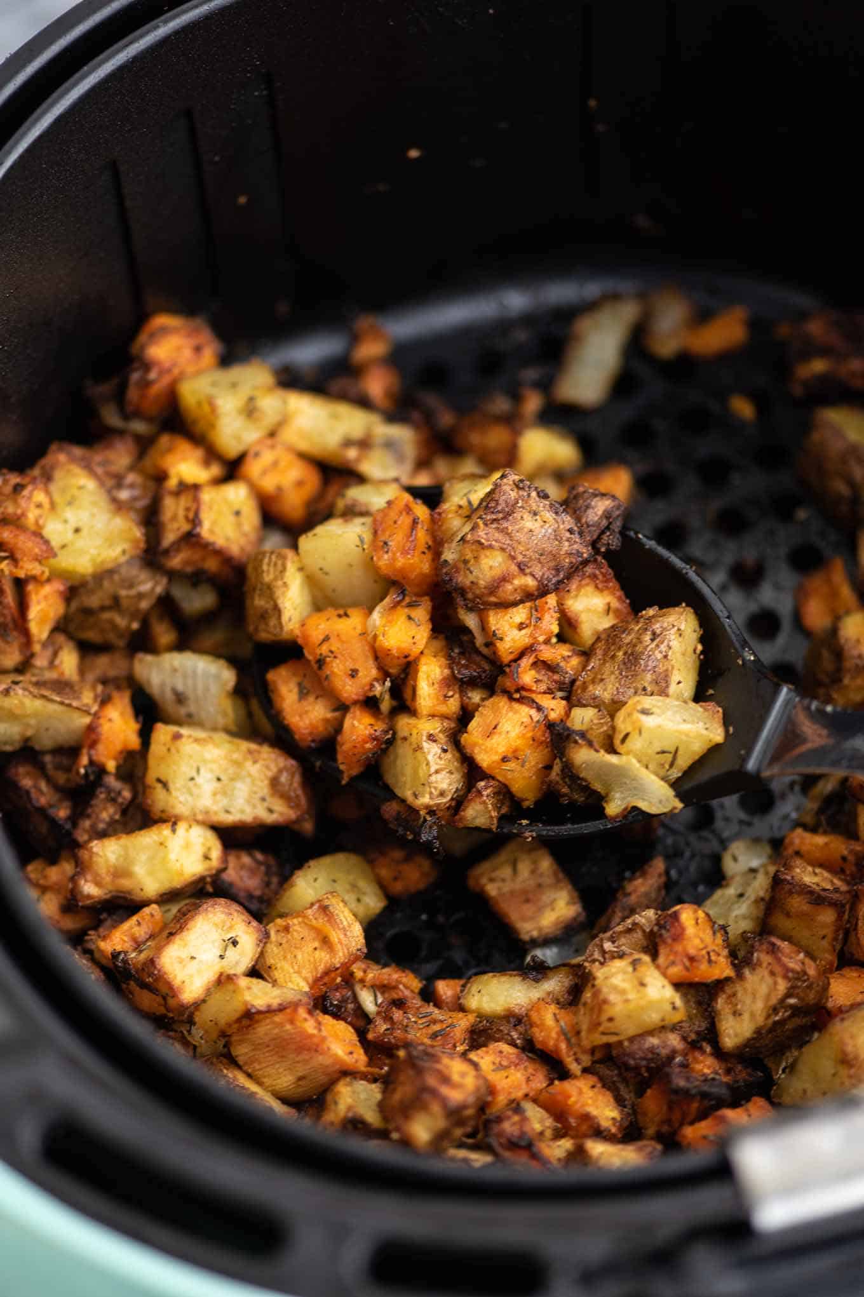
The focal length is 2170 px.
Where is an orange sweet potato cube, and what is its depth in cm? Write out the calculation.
Position in the image: (405, 544)
Endpoints: (394, 496), (417, 593)
Span in the image = sqrt((417 - 394)**2 + (593 - 496)**2) = 100 px
Real span ~ 1.7 cm
Depth = focal length * real span / span in the image = 2170 * 1.7 / 100 = 36.9 cm
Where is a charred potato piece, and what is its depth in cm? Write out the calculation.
Position in the image: (511, 547)
Endpoints: (449, 589), (563, 511)
Span in the image = sqrt((563 - 449)**2 + (589 - 511)**2) = 138 px
Real span ~ 2.3 cm
Depth = focal length * real span / span in the image = 2170 * 2.3 / 138 = 36.2 cm
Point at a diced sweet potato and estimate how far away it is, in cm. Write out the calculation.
Position in the image: (527, 890)
Endpoints: (486, 859), (571, 925)
Span in the image = sqrt((571 - 486)**2 + (925 - 859)**2) = 108 px
Real span ~ 1.9 cm
Depth = focal length * real span / span in the image = 2170 * 1.9 / 108 = 38.2 cm
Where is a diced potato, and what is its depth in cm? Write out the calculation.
Position in the image: (221, 780)
Endpoints: (147, 765), (307, 796)
Span in the image = sqrt((307 - 147)**2 + (796 - 765)**2) = 163 px
Real span ~ 2.9 cm
Depth = focal length * real span / span in the image = 2170 * 2.9 / 163 = 38.6 cm
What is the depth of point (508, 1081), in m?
0.349
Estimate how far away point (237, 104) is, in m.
0.400
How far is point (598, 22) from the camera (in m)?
0.415
